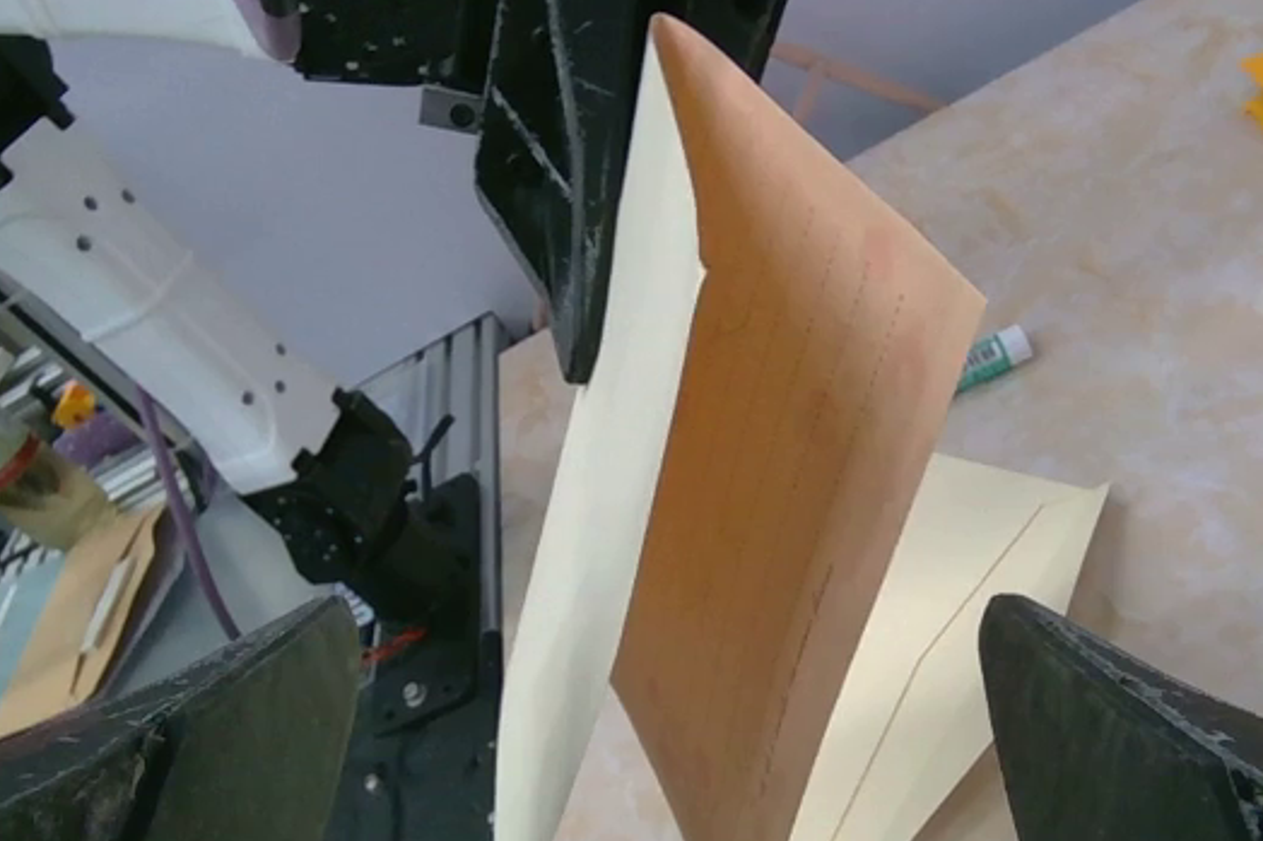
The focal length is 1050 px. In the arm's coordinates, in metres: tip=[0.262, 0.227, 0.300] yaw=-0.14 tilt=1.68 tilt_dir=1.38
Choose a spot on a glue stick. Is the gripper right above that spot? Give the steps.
Glue stick: at (999, 353)
Spot straight below the gripper: below the image
Gap right in the image ~ 0.061 m
Gap up in the image ~ 0.355 m
Image right, in the arm's axes = (cos(yaw), sin(yaw)) = (cos(-0.14), sin(-0.14)) = (0.990, -0.140)
Image up, in the arm's axes = (-sin(yaw), cos(yaw)) = (0.140, 0.990)
Move = gap right * image right + gap up * image up = 0.061 * (0.990, -0.140) + 0.355 * (0.140, 0.990) = (0.110, 0.343) m
Goal = tip + move = (0.262, 0.227) + (0.110, 0.343) = (0.372, 0.570) m
Length of the move = sqrt(0.110**2 + 0.343**2) = 0.360 m
Lined up (within 0.02 m)? 0.360 >= 0.02, so no
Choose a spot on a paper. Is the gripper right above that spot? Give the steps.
Paper: at (999, 528)
Spot straight below the gripper: below the image
Gap right in the image ~ 0.034 m
Gap up in the image ~ 0.251 m
Image right, in the arm's axes = (cos(yaw), sin(yaw)) = (cos(-0.14), sin(-0.14)) = (0.990, -0.140)
Image up, in the arm's axes = (-sin(yaw), cos(yaw)) = (0.140, 0.990)
Move = gap right * image right + gap up * image up = 0.034 * (0.990, -0.140) + 0.251 * (0.140, 0.990) = (0.069, 0.244) m
Goal = tip + move = (0.262, 0.227) + (0.069, 0.244) = (0.331, 0.471) m
Length of the move = sqrt(0.069**2 + 0.244**2) = 0.254 m
Lined up (within 0.02 m)? 0.254 >= 0.02, so no
